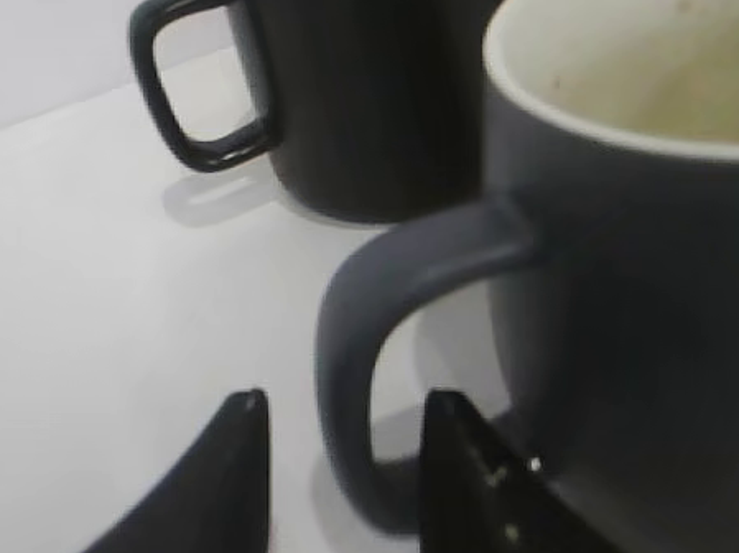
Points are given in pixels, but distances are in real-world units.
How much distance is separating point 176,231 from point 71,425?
78 mm

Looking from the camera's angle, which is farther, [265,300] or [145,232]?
[145,232]

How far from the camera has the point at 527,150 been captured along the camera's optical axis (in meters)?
0.10

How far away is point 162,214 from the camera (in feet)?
0.88

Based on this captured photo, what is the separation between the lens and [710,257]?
3.54 inches

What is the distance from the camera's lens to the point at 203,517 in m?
0.08

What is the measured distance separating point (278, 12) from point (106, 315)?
100mm

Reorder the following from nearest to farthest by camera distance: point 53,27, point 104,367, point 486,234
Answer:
point 486,234 < point 104,367 < point 53,27

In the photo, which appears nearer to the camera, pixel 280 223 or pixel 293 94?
pixel 293 94

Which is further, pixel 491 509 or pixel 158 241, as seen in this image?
pixel 158 241

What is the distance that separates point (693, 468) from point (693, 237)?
3.5 centimetres

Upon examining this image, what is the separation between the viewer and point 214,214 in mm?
261

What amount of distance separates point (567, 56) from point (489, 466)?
0.237 feet

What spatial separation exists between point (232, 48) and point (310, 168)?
0.544ft

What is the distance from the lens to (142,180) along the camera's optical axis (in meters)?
0.29

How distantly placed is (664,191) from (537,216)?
1.9cm

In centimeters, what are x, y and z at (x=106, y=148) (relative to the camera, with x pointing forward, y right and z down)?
(32.0, -10.6, -5.1)

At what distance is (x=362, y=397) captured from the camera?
0.384 feet

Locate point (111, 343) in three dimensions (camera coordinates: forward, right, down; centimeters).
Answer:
(22.2, -7.2, 1.8)

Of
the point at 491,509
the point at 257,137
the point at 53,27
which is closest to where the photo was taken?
the point at 491,509

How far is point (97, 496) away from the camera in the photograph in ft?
0.59

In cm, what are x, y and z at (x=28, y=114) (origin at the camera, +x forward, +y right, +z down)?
(36.6, -15.8, -7.5)

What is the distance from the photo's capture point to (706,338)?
9.5 centimetres
